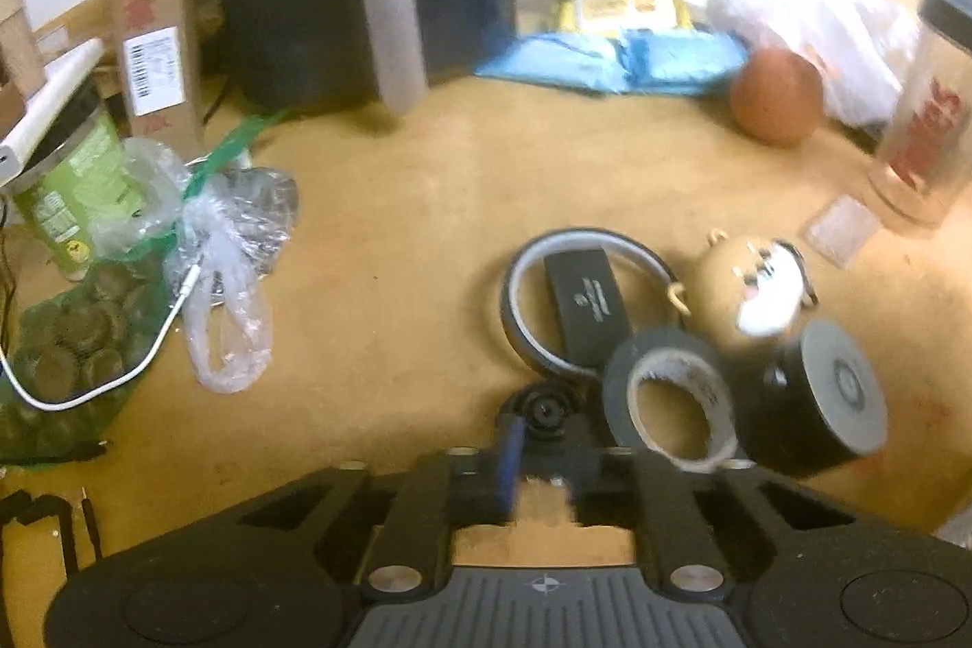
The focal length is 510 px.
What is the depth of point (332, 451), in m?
0.203
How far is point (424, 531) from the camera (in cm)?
7.4
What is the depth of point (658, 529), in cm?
7.3
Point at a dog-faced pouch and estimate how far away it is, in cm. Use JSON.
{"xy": [754, 286], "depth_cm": 20.8}
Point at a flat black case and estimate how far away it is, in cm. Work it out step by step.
Position in the image: (589, 304)
Opposite edges: (557, 318), (623, 302)
Apparent size = √((623 - 557)² + (318 - 302)²) = 68 px
Physical size ≈ 3.3 cm
Depth = focal length × physical size / apparent size = 510 × 3.3 / 68 = 24.8 cm
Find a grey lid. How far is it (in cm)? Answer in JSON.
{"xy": [847, 385], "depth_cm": 17.3}
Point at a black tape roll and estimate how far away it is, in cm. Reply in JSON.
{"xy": [668, 402], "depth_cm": 22.1}
